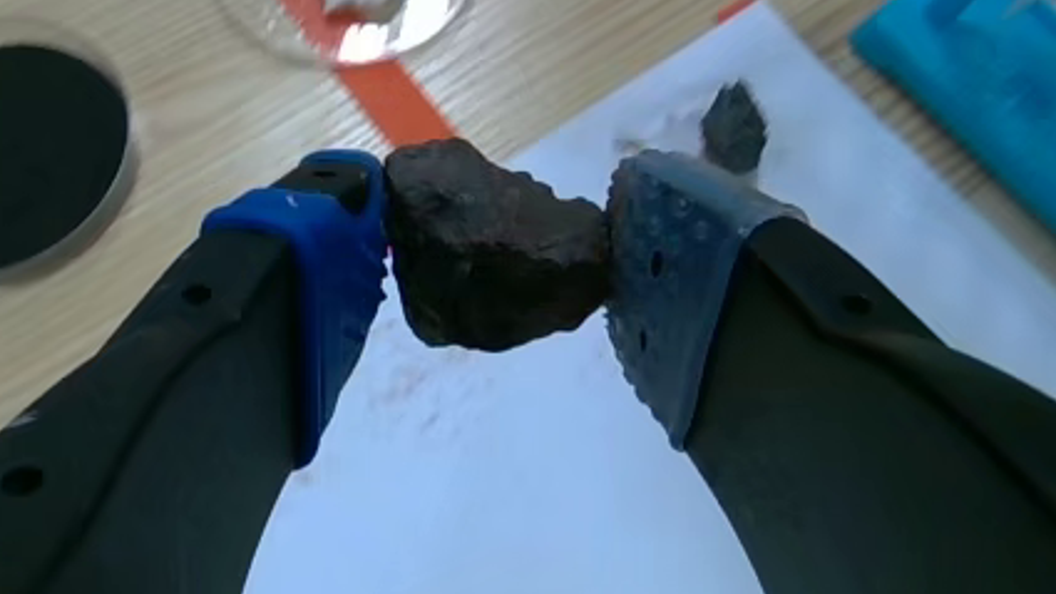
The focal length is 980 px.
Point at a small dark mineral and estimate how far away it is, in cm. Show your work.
Location: (503, 264)
Edges: (391, 244), (607, 244)
Apparent size = 607 - 391 = 216 px
Real size ~ 3.0 cm
Distance from the camera = focal length * real size / apparent size = 980 * 3.0 / 216 = 13.6 cm
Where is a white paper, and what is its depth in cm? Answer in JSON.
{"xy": [503, 582], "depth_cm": 24.6}
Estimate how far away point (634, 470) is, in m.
0.259
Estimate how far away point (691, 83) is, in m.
0.312
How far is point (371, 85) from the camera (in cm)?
31.1
